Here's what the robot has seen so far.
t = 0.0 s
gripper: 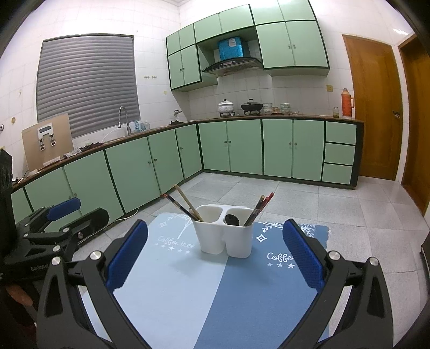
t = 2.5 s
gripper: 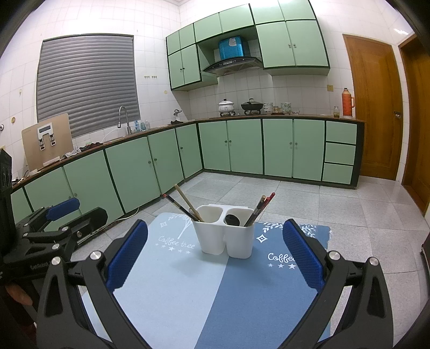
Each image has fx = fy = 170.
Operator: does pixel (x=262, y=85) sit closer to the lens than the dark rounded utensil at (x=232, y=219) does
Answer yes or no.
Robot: no
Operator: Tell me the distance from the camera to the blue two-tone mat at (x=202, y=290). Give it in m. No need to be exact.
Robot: 0.3 m
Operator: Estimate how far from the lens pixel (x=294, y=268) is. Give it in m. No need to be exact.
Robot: 0.3 m
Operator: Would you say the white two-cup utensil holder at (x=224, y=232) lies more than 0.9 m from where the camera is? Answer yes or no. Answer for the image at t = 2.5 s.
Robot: no
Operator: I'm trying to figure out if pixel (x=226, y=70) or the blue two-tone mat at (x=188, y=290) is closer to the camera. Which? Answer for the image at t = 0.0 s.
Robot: the blue two-tone mat at (x=188, y=290)
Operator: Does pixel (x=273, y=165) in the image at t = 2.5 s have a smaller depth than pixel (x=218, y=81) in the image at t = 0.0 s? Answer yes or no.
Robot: yes
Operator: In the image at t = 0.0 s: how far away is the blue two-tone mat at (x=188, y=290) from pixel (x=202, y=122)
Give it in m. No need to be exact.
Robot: 2.2 m
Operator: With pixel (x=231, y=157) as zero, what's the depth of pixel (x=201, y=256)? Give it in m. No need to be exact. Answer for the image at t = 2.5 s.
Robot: -1.8 m
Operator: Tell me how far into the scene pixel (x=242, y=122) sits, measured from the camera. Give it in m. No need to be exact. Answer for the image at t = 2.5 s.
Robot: 1.9 m
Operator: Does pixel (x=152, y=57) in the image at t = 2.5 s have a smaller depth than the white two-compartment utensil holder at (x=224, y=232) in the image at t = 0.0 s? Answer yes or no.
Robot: no
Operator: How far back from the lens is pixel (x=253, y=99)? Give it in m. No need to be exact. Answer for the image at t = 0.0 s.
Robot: 2.2 m
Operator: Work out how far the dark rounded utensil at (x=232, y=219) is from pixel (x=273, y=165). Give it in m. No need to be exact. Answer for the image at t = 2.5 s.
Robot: 1.7 m
